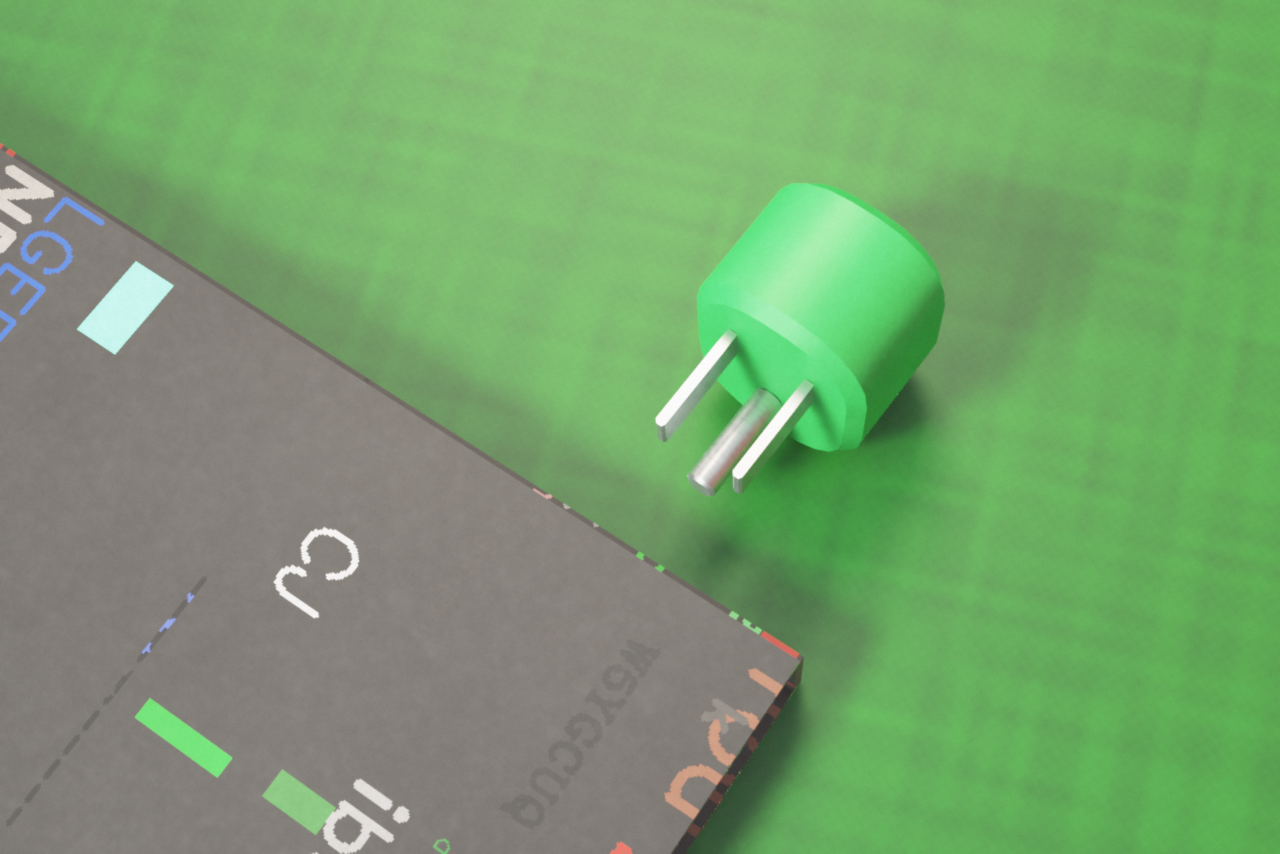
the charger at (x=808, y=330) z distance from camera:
0.242m
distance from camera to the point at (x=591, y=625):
0.251m
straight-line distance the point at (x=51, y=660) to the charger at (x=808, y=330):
0.111m
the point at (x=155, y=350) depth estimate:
0.270m
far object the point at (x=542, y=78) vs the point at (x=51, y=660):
the point at (x=542, y=78)
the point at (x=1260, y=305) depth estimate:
0.279m
